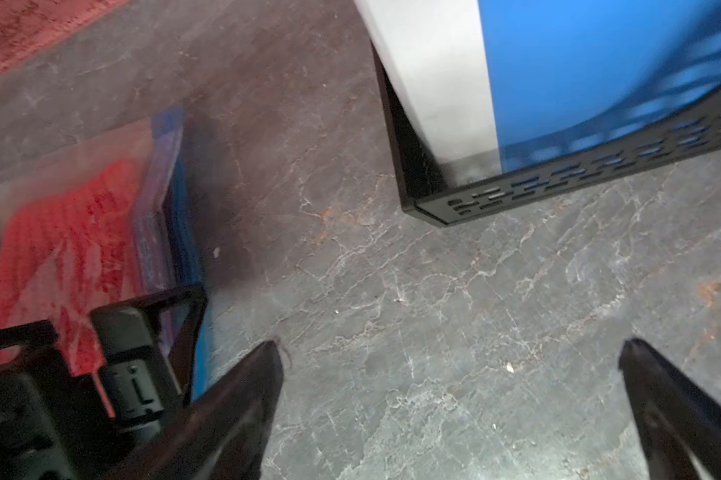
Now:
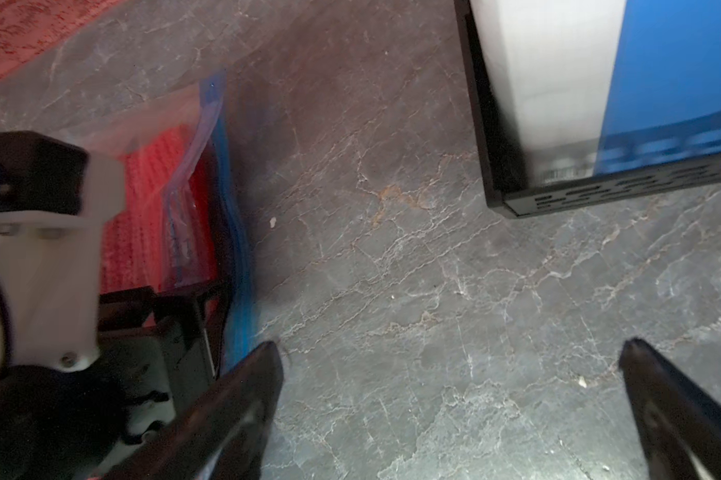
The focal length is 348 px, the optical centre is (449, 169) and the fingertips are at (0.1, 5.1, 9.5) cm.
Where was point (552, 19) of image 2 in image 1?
[430, 51]
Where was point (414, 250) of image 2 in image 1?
[356, 265]
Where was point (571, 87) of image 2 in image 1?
[462, 106]
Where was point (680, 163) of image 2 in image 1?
[561, 164]
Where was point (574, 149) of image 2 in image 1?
[480, 160]
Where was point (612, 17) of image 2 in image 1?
[476, 47]
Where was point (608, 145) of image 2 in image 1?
[508, 154]
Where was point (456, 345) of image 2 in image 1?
[398, 349]
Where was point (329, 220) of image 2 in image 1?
[273, 245]
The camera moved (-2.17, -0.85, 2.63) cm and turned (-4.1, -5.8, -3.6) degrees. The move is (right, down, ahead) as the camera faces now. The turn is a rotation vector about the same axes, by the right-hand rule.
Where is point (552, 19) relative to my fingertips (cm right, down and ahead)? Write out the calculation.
Match in image 1: (430, 51)
Lens distortion: small
Corrected for the turn = (430, 51) rotated by (4.1, 5.8, 3.6) degrees = (474, 23)
Shift in x = 474 - 552 = -78 px
Pixels from centre = 474 - 449 = 25 px
Depth = (focal length · move right - pixels from centre · move ahead) / shift = (348 · (-2.17) - 25 · 2.63) / (-78) = (-755.16 - 65.75) / (-78) = -820.91 / (-78) = 10.5 cm
Right of the camera ≈ 3.1 cm
Down from the camera ≈ -4.2 cm
Offset = (right, down, depth) - fingertips = (3.1, -4.2, 10.5) - (0.1, 5.1, 9.5) = (3.0, -9.3, 1.0) cm
Between the fingers? no
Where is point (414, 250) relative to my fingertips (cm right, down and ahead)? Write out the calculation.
Match in image 1: (356, 265)
Lens distortion: small
Corrected for the turn = (356, 265) rotated by (4.1, 5.8, 3.6) degrees = (389, 232)
Shift in x = 389 - 414 = -25 px
Pixels from centre = 389 - 449 = -60 px
Depth = (focal length · move right - pixels from centre · move ahead) / shift = (348 · (-2.17) - (-60) · 2.63) / (-25) = (-755.16 - (-157.8)) / (-25) = -597.36 / (-25) = 23.9 cm
Right of the camera ≈ -2.4 cm
Down from the camera ≈ 5.2 cm
Offset = (right, down, depth) - fingertips = (-2.4, 5.2, 23.9) - (0.1, 5.1, 9.5) = (-2.5, 0.1, 14.4) cm
Between the fingers? no
